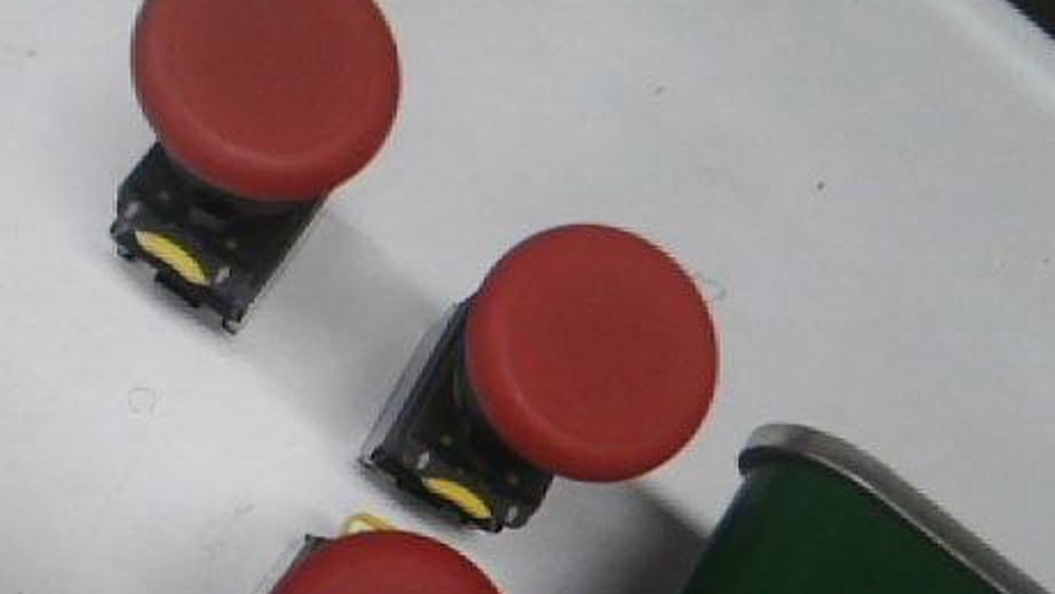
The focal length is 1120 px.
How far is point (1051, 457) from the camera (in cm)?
26.7
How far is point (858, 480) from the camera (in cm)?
17.3
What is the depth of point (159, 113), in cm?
15.5
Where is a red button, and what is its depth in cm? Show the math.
Pixel: (262, 63)
Opposite edges: (136, 82), (397, 82)
Apparent size = 397 − 136 = 261 px
True size ≈ 3.7 cm
Distance from the camera = focal length × true size / apparent size = 1120 × 3.7 / 261 = 15.9 cm
